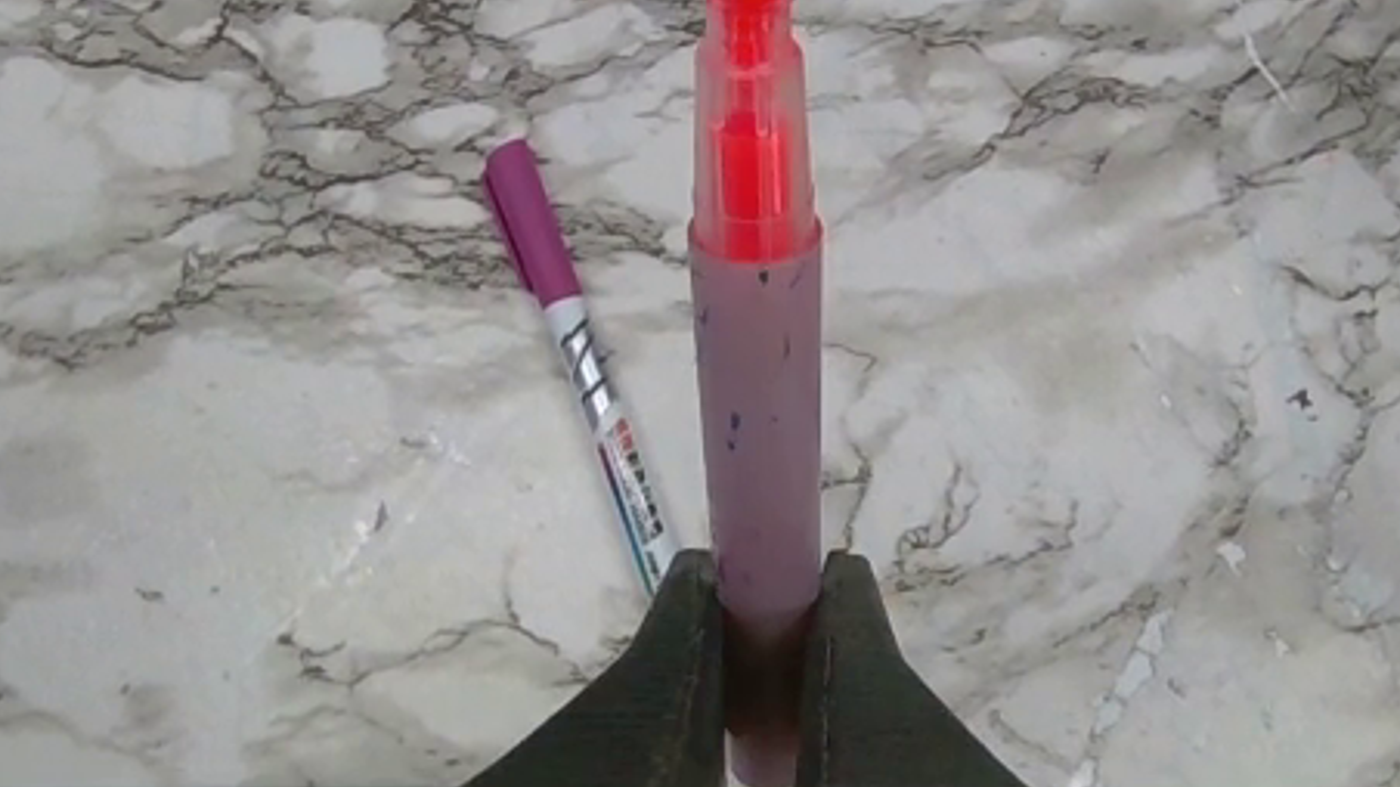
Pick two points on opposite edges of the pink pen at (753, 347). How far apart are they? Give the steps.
Real size ≈ 1.0 cm
Opposite edges: (698, 347), (819, 347)
Size in pixels = 819 − 698 = 121 px
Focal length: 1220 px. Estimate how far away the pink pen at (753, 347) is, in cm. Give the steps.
Depth = focal length × real size / size in pixels = 1220 × 1.0 / 121 = 10.1 cm
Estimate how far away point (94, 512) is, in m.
0.288
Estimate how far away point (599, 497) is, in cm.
30.3
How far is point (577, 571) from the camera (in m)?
0.301
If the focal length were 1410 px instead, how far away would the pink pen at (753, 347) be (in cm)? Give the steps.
Depth = focal length × real size / size in pixels = 1410 × 1.0 / 121 = 11.7 cm
